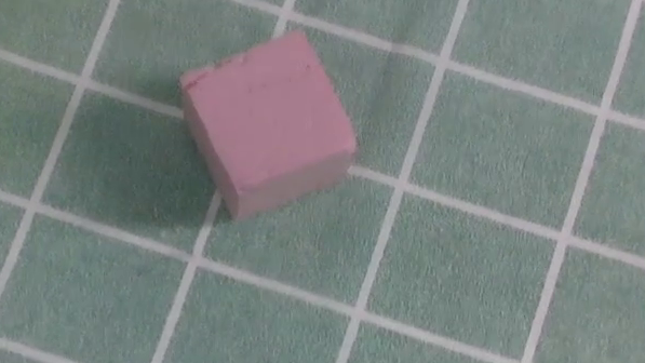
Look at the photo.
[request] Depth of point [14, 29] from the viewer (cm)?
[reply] 29.7
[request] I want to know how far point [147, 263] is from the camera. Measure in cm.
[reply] 28.0
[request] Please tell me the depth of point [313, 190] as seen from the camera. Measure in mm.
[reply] 283
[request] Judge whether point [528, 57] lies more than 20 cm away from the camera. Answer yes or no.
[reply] Yes.
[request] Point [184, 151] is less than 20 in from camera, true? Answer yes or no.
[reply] Yes.
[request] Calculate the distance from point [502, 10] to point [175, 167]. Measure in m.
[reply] 0.111
